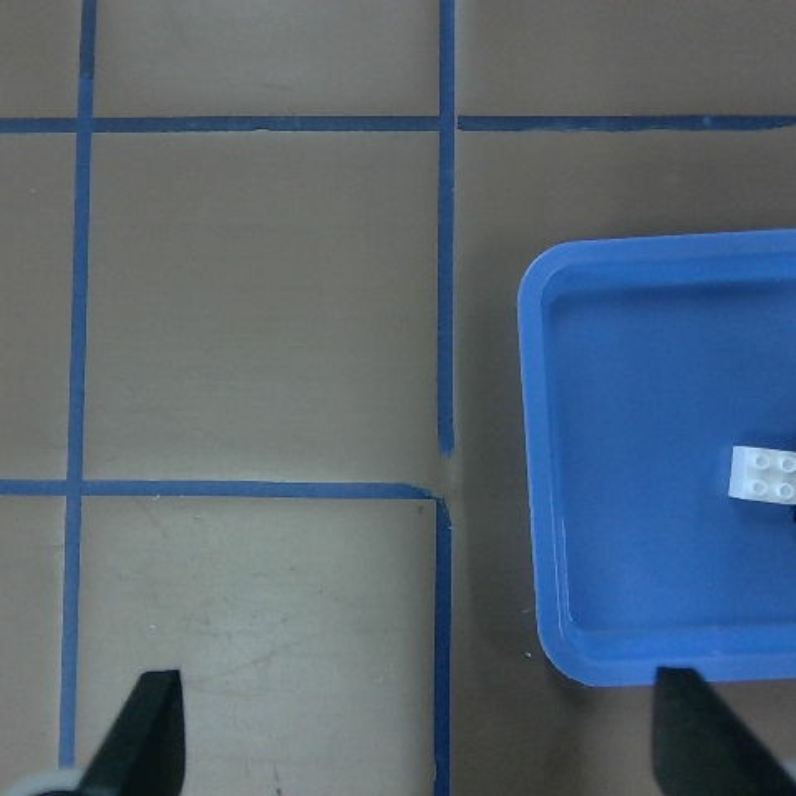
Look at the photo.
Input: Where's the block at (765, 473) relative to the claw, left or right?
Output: right
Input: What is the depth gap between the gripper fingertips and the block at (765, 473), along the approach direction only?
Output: approximately 30.7 centimetres
